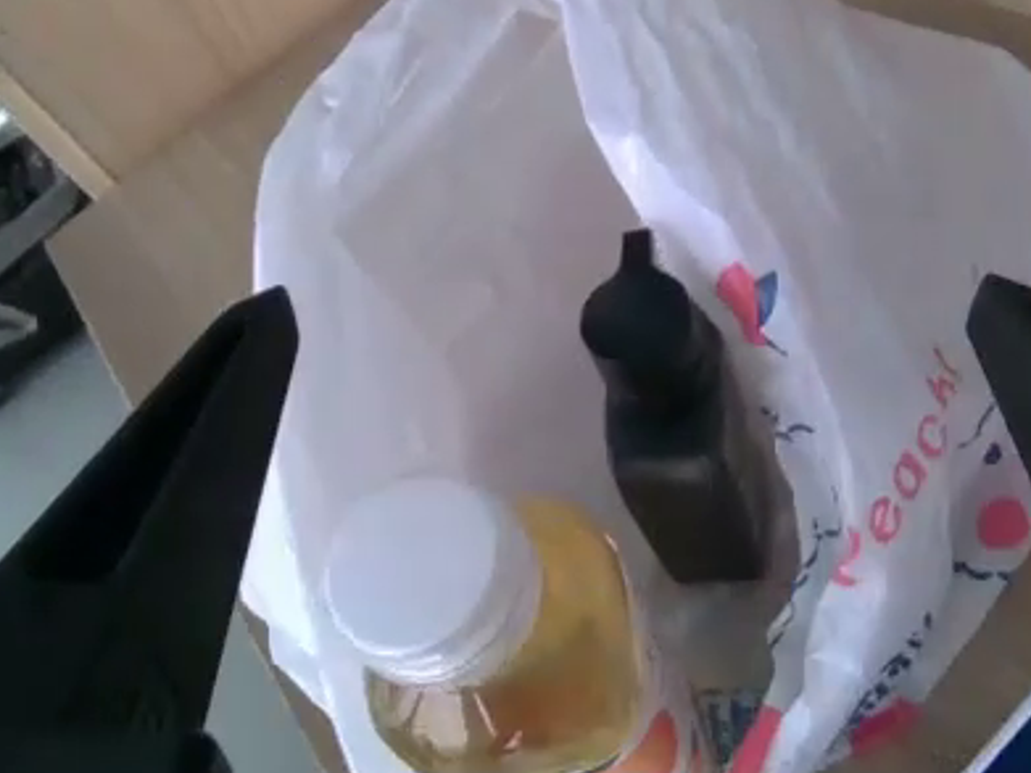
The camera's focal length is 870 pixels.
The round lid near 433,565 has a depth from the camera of 16 centimeters.
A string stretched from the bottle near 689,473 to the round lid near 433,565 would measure 10 centimeters.
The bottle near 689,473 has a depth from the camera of 24 centimeters.
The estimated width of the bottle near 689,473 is 4 centimeters.
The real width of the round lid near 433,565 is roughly 4 centimeters.
